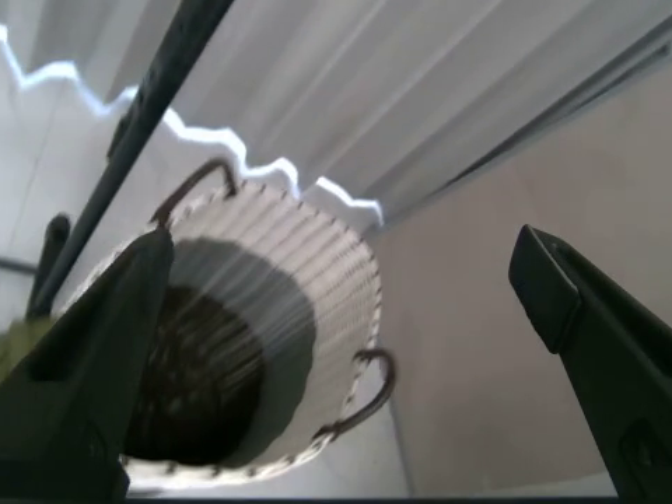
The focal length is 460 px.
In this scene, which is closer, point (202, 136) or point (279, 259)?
point (279, 259)

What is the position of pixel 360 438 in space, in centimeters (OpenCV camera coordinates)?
(6.1, 46.9, 112.8)

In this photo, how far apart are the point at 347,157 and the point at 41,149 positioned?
80.4 centimetres

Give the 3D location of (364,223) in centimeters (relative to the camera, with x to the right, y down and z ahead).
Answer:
(10.0, -10.2, 160.4)

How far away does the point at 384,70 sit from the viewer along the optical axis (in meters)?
1.115

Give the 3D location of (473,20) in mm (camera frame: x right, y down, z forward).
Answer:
(312, -527, 1031)

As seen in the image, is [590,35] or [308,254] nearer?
[308,254]

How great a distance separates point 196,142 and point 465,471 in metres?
1.075

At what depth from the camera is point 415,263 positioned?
131.7 centimetres

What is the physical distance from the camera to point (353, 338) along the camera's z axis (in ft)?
2.121

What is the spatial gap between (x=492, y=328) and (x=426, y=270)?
0.832 ft

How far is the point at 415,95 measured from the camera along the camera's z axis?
1197 millimetres

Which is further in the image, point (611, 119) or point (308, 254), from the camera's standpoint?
point (611, 119)

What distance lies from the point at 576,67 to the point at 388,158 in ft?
1.769

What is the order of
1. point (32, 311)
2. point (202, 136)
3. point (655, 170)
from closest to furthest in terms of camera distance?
point (32, 311) < point (655, 170) < point (202, 136)

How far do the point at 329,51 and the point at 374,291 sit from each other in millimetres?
650

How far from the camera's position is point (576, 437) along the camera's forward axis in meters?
0.923

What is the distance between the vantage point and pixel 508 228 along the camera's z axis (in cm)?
114.9

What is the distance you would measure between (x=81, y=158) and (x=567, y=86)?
4.062ft

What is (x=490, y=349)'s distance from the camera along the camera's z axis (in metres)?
1.092

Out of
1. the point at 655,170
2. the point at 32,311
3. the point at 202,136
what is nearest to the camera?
the point at 32,311

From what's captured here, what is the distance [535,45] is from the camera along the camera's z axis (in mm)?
1110

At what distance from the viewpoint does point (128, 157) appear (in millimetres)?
481
